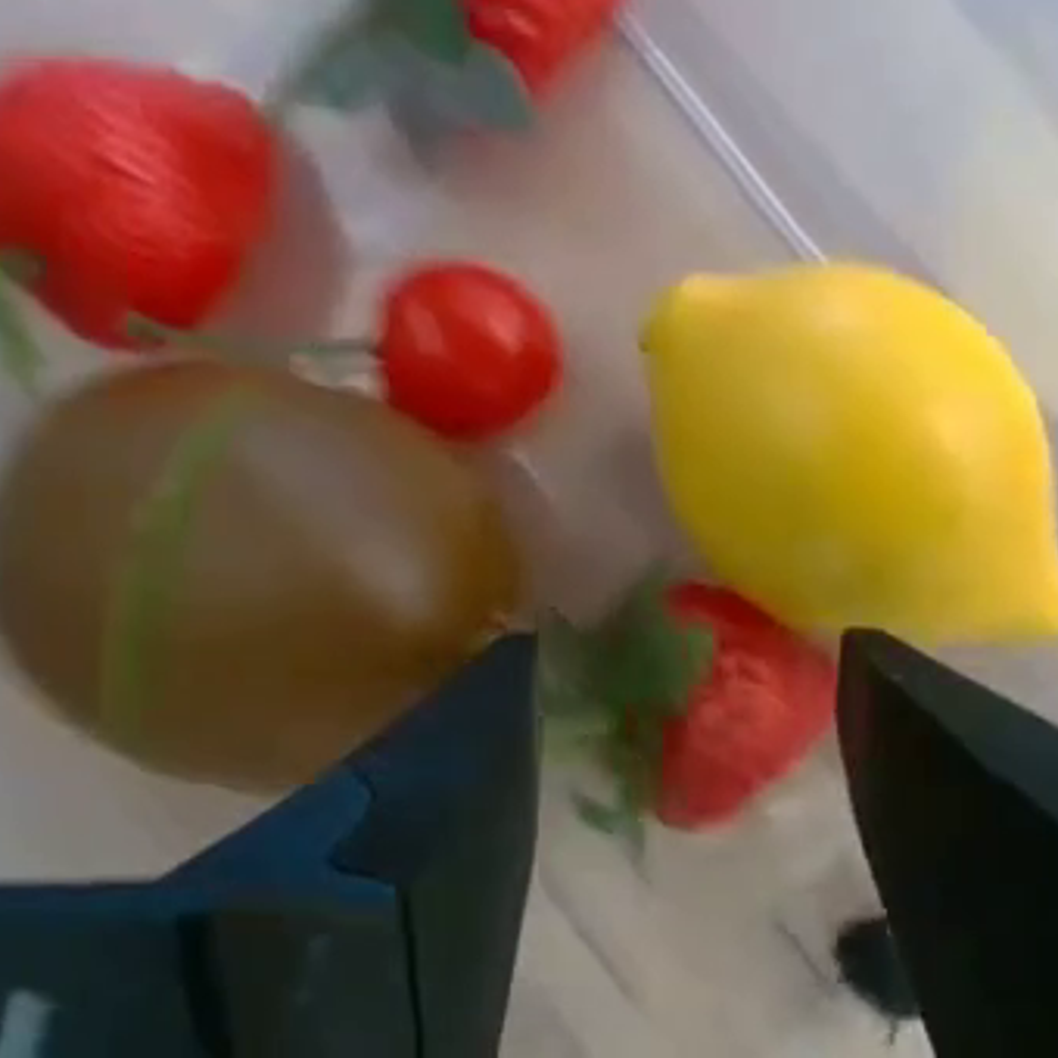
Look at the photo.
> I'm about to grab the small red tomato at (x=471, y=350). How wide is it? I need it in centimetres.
It measures about 2.4 cm.
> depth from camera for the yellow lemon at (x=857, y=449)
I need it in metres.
Somewhere near 0.110 m.
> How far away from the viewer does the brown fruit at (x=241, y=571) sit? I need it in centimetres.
I'd estimate 11.1 cm.
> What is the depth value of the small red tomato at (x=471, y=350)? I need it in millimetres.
Approximately 131 mm.
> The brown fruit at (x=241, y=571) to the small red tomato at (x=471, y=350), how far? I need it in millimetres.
Roughly 40 mm in a straight line.
